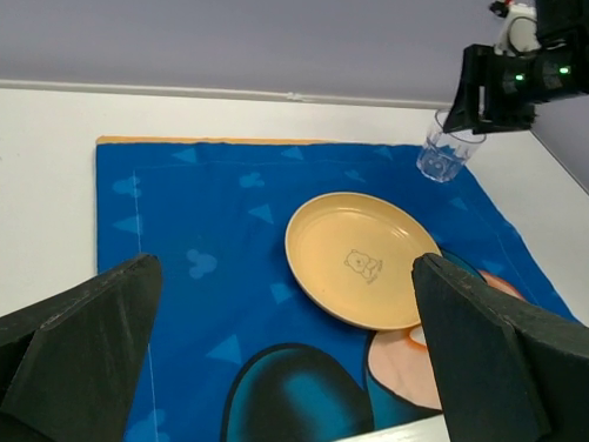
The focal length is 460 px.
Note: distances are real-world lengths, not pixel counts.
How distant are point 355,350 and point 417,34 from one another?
0.558m

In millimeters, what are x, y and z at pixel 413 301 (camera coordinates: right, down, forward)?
(139, 94, 537)

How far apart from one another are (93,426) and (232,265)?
1.335ft

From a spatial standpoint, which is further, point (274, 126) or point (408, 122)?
point (408, 122)

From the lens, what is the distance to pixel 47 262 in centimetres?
46.4

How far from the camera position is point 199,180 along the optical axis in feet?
1.926

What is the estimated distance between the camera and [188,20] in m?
0.650

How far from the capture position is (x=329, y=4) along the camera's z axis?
686 millimetres

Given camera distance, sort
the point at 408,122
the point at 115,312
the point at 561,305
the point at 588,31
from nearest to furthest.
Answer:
the point at 115,312
the point at 588,31
the point at 561,305
the point at 408,122

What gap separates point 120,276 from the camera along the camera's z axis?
121mm

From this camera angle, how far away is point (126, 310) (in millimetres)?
123

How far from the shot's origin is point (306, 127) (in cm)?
72.9

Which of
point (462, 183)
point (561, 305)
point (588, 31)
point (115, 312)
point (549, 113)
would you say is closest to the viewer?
point (115, 312)

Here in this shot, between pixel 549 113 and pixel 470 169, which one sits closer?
pixel 470 169

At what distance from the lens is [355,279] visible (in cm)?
54.0

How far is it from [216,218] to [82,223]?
0.480 ft

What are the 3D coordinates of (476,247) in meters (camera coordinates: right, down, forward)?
(0.253, 0.037, 0.632)

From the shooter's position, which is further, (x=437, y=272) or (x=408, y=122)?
(x=408, y=122)

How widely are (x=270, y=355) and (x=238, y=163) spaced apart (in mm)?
276

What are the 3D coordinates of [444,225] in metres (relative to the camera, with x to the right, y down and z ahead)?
(0.213, 0.006, 0.647)

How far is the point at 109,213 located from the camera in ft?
1.706

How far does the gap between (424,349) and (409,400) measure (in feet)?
0.210

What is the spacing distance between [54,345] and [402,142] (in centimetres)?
73.4
